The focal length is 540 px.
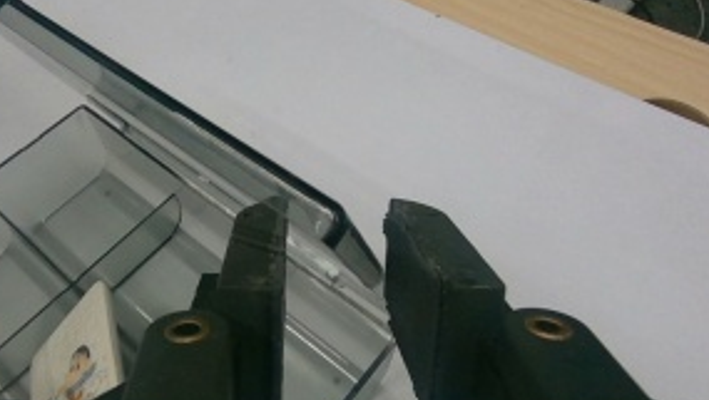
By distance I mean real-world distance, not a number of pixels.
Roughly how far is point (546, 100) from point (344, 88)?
110 mm

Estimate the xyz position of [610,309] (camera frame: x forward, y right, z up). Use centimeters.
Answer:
(24.2, 10.7, -4.7)

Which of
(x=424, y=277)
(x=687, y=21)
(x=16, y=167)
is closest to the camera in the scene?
(x=424, y=277)

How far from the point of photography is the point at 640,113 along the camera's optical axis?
30.5 centimetres

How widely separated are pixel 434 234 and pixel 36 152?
21.5cm

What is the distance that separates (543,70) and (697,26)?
1.197 meters

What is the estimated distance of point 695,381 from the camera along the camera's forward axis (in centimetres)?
22.6

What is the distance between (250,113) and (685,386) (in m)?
0.237

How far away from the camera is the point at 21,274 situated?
0.241 m

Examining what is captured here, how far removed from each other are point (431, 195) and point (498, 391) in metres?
0.205

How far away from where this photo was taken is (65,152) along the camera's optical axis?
248mm

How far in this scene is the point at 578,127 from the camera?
299mm

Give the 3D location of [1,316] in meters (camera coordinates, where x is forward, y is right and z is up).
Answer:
(0.229, -0.162, -0.054)

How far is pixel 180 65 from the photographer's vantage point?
32.5cm

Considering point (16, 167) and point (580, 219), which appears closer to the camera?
point (16, 167)

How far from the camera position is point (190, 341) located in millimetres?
65

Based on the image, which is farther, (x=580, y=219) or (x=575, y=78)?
(x=575, y=78)

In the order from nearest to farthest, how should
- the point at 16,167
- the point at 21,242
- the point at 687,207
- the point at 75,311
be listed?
1. the point at 75,311
2. the point at 16,167
3. the point at 21,242
4. the point at 687,207

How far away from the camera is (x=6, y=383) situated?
0.692 ft

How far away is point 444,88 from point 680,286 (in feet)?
0.494

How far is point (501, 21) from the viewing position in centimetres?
38.3

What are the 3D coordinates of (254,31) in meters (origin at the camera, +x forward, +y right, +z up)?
(0.344, -0.065, 0.109)

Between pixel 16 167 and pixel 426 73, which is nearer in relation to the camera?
pixel 16 167
